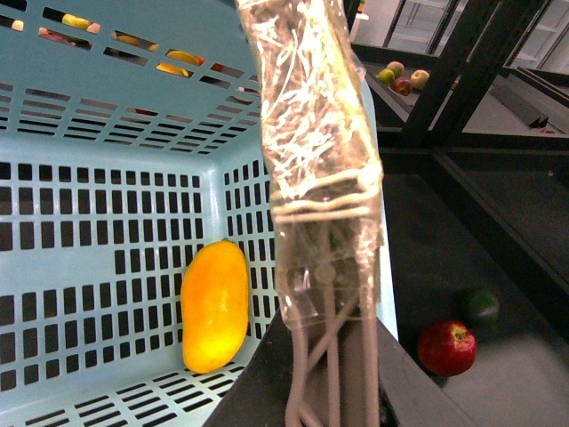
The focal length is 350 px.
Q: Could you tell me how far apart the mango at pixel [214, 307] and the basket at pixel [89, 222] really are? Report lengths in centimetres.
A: 13.2 centimetres.
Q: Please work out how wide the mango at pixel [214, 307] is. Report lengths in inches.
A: 2.4 inches.
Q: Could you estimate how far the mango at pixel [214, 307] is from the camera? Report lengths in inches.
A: 11.7 inches.
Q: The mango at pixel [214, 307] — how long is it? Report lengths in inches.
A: 4.4 inches.
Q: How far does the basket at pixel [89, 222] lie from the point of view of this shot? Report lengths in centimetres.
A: 30.2 centimetres.
